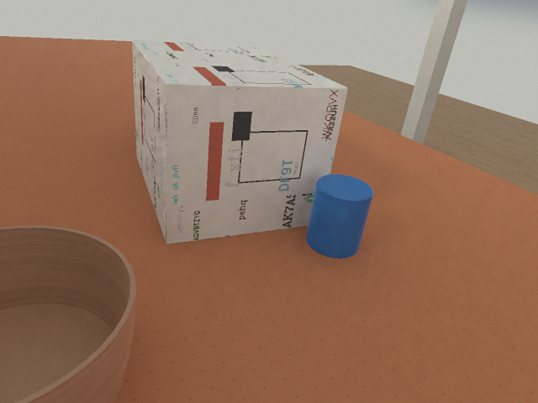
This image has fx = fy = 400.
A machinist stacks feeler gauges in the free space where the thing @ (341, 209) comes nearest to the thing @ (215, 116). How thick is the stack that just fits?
around 0.5 cm
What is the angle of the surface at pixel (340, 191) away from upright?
around 89°
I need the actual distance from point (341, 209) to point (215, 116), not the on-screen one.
around 8.6 cm
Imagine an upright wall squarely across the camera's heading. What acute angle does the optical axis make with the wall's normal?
around 28°
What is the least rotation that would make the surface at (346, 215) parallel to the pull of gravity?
around 0°
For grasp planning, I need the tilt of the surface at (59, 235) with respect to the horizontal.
around 88°
